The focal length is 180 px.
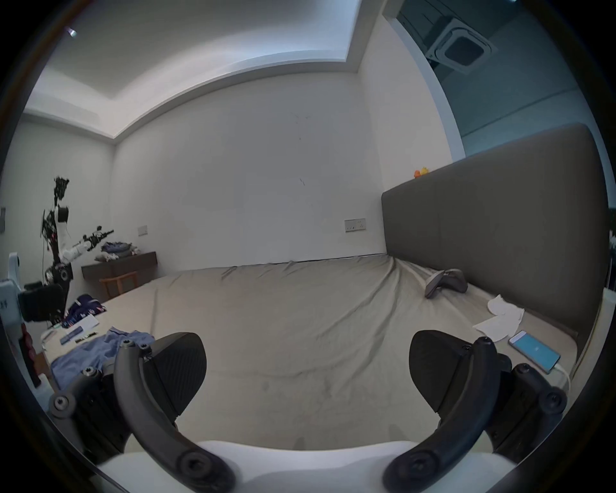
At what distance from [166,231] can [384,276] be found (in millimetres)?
1912

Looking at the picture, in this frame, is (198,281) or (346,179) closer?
(198,281)

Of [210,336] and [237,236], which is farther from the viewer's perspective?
[237,236]

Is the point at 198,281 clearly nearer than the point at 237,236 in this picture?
Yes

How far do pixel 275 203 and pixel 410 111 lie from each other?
118.9 centimetres

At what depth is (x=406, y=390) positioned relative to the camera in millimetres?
223

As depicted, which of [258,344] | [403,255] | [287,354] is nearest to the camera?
[287,354]

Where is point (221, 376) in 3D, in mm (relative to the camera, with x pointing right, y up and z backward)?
(-189, -283, -304)

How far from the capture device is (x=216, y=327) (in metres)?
0.523

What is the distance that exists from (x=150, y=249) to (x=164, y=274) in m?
0.322

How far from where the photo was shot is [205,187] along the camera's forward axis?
1.415 m

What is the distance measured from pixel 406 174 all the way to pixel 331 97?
1055mm

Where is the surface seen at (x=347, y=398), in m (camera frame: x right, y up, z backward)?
(0.069, -0.262, -0.240)

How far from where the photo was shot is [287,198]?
56.49 inches

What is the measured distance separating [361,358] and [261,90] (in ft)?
6.851

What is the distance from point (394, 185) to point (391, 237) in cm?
39.5

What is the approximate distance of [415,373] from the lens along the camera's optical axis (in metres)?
0.068

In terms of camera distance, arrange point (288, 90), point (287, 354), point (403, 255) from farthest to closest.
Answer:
point (288, 90), point (403, 255), point (287, 354)

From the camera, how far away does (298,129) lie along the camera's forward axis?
1363mm

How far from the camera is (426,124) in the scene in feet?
2.236

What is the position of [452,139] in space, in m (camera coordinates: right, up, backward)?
(0.683, 0.505, -0.577)

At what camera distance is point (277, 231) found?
1.466 meters

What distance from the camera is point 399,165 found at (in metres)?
1.082
